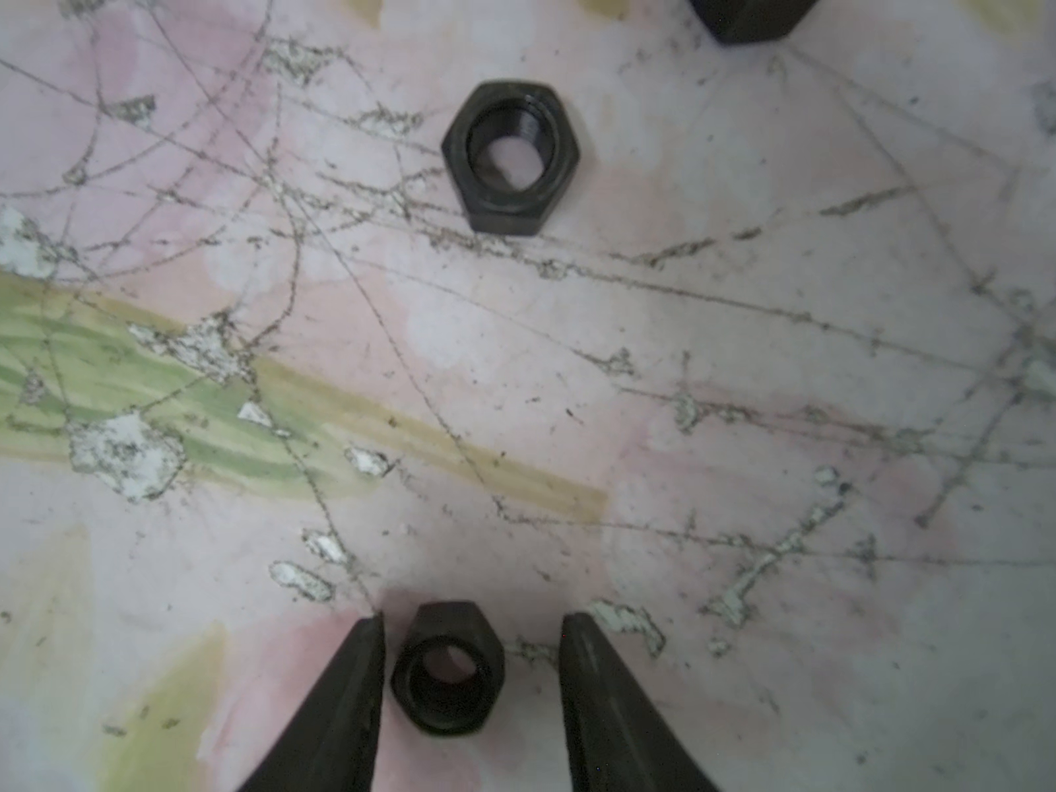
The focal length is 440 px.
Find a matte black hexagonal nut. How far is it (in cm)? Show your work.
Position in the image: (510, 108)
Edge pixels: (452, 181), (573, 132)
Size in the image = √((573 - 452)² + (181 - 132)²) = 131 px
Actual size ≈ 2.3 cm
Depth = focal length · actual size / size in the image = 440 · 2.3 / 131 = 7.7 cm
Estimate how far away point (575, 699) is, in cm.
8.5
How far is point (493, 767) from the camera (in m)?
0.10
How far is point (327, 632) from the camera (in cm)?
10.0
